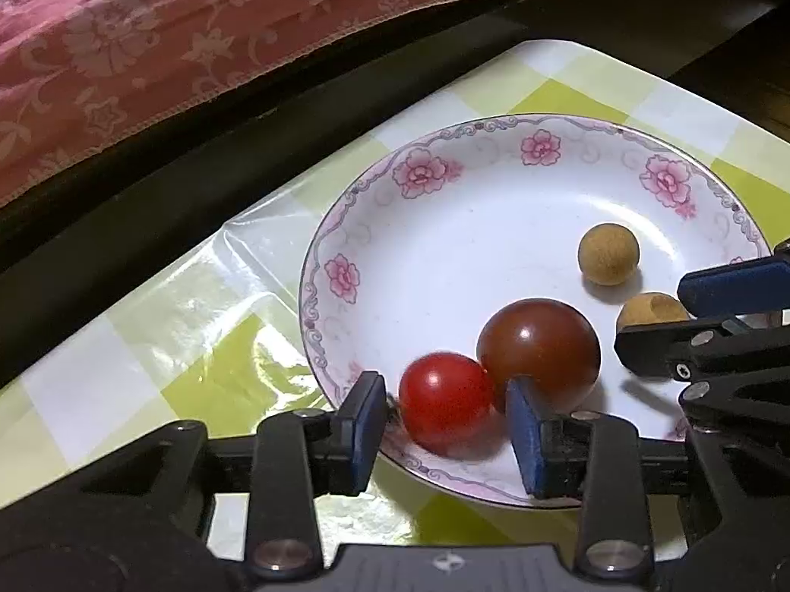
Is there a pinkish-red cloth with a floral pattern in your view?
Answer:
Yes
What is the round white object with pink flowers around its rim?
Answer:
A plate
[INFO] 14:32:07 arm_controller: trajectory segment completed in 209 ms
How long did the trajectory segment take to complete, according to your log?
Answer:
209 ms
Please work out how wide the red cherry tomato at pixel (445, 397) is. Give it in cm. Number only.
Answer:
2.7
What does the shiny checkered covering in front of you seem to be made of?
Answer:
Plastic
